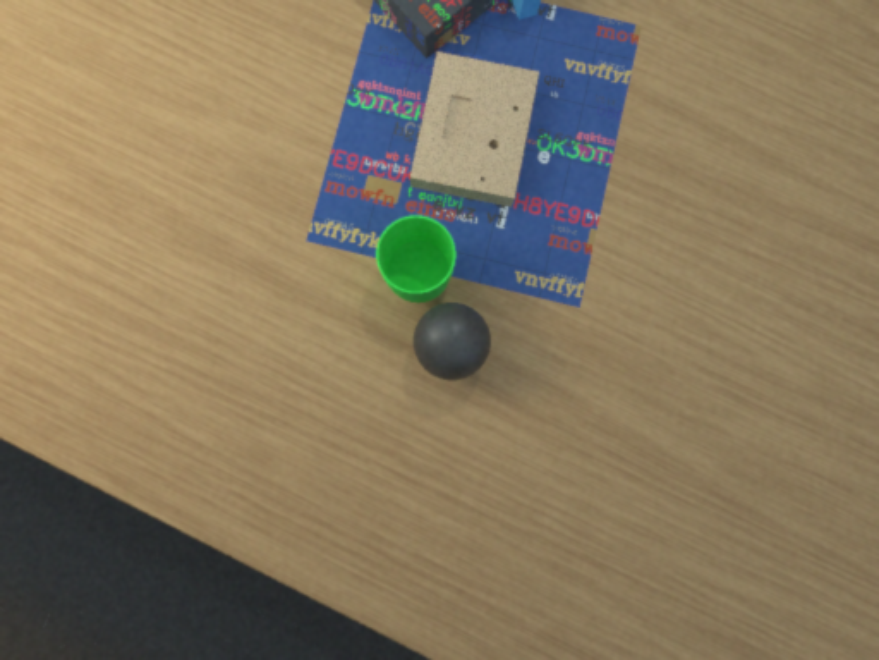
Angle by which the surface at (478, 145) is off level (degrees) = 0
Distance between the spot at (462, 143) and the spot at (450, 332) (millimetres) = 183
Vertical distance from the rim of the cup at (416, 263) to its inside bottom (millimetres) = 61
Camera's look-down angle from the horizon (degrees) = 84
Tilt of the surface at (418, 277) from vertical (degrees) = 90
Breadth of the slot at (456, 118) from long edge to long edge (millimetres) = 19
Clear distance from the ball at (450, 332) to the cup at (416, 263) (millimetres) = 10
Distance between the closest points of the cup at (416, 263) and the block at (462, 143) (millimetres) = 46
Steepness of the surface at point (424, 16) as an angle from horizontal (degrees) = 1
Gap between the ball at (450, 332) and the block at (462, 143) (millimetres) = 106
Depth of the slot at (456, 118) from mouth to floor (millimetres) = 4
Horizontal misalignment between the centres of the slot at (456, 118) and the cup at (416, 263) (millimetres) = 141
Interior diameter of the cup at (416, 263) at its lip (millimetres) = 61
